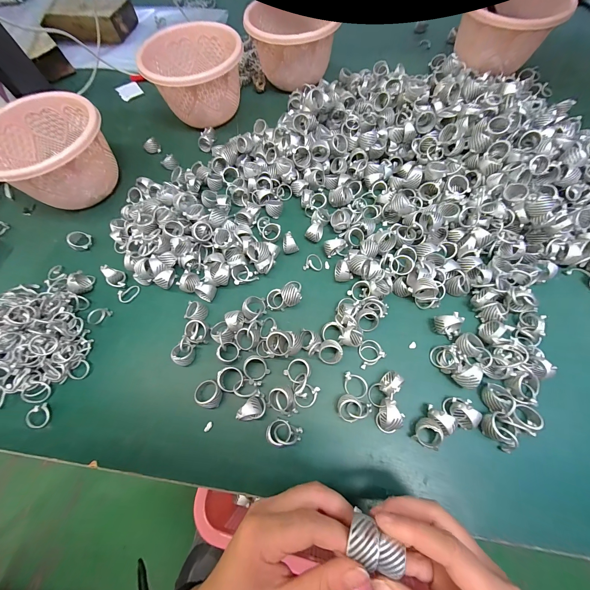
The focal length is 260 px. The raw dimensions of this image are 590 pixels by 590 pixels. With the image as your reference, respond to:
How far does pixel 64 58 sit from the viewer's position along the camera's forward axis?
0.503m

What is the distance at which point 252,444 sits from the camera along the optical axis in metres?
0.240

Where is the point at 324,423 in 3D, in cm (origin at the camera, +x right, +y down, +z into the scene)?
(2.8, 12.1, 24.3)

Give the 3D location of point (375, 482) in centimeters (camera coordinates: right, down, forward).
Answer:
(7.1, 16.6, 22.7)

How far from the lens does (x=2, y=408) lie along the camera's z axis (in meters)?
0.262

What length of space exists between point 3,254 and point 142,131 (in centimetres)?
26.8

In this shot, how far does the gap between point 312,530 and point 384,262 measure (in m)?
0.246

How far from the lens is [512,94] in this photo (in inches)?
12.38

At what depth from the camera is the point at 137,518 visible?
3.058 feet

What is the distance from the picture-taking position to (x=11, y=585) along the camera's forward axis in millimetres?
770

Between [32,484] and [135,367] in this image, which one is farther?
[32,484]

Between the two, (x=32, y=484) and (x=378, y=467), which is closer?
(x=378, y=467)

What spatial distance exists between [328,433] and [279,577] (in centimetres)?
10.6

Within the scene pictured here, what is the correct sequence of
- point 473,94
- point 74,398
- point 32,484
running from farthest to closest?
point 32,484, point 473,94, point 74,398

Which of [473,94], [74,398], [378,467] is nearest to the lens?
[378,467]

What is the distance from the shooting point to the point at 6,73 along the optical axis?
0.425m

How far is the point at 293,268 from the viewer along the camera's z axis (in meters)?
0.313

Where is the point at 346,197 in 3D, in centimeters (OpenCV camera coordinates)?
(7.0, -13.1, 34.4)

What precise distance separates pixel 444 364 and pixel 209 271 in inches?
10.41

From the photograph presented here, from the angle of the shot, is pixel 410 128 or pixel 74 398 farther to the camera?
pixel 410 128

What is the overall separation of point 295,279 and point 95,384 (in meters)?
0.243

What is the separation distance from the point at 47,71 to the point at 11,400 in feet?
1.957

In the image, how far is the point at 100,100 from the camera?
1.579 feet
